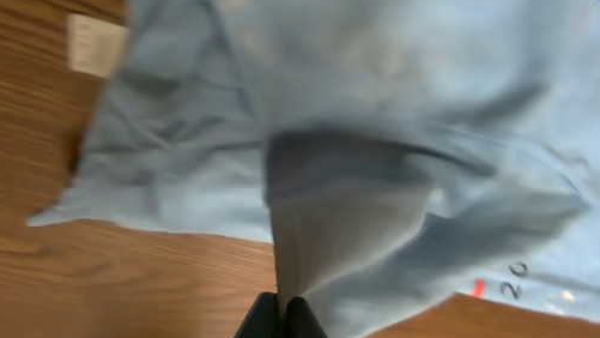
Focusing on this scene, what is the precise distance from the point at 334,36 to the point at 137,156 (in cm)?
10.6

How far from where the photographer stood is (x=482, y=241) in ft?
0.740

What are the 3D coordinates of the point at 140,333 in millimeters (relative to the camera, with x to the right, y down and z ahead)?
(-120, 124, 285)

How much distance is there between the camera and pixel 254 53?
0.545ft

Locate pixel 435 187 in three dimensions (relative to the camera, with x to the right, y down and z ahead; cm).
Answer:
(7.1, 1.0, 20.7)

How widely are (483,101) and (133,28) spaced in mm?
162

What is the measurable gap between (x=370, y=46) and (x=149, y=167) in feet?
0.387

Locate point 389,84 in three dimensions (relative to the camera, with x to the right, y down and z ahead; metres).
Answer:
(0.040, -0.038, 0.176)

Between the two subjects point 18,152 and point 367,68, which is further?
point 18,152

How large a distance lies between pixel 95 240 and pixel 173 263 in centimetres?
5.0

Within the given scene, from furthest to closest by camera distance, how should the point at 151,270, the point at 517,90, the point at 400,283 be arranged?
the point at 151,270 > the point at 400,283 > the point at 517,90

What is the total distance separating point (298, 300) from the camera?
0.086 metres

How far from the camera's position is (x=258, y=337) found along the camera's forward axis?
6.9 centimetres

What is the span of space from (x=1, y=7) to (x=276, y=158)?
13.8 centimetres

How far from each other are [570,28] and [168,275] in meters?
0.254

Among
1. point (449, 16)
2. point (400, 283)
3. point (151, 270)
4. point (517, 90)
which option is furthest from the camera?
point (151, 270)

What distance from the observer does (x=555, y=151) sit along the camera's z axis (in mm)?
199

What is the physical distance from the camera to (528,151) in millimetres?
198

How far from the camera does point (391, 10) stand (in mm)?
156

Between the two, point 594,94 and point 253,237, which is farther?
point 253,237

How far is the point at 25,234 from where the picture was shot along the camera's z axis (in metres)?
0.229

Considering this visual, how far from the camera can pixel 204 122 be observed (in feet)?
0.640

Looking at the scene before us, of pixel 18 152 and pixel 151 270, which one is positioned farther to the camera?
pixel 151 270
